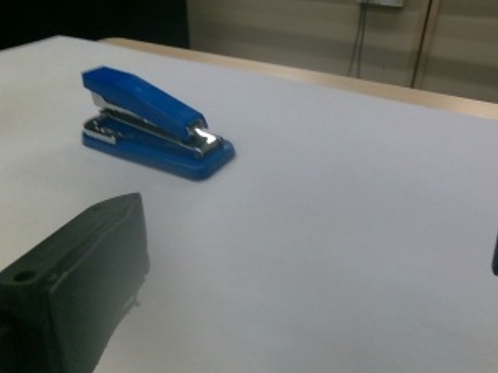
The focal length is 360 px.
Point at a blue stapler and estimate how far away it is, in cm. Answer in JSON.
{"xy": [147, 127], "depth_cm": 28.2}
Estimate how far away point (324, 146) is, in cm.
30.8
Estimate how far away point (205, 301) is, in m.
0.18
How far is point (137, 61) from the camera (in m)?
0.49
